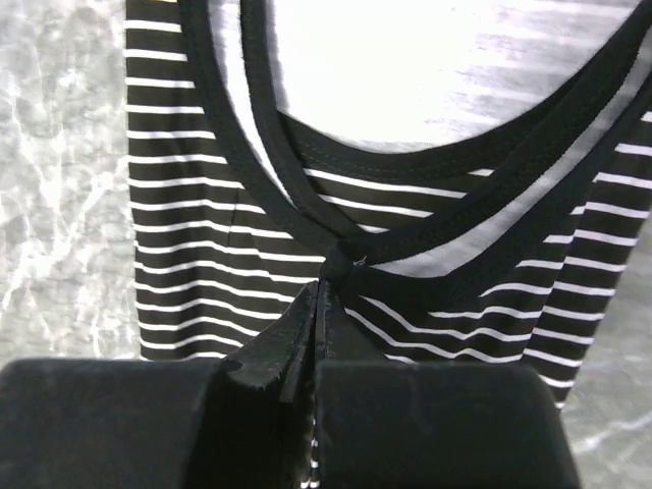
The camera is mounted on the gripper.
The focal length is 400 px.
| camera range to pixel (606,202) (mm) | 133 |
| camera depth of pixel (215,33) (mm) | 153 |
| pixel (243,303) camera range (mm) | 187 |
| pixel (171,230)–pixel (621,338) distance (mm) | 187 |
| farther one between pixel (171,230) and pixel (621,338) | pixel (171,230) |
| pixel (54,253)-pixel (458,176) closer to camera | pixel (458,176) |
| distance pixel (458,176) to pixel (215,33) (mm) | 108 |
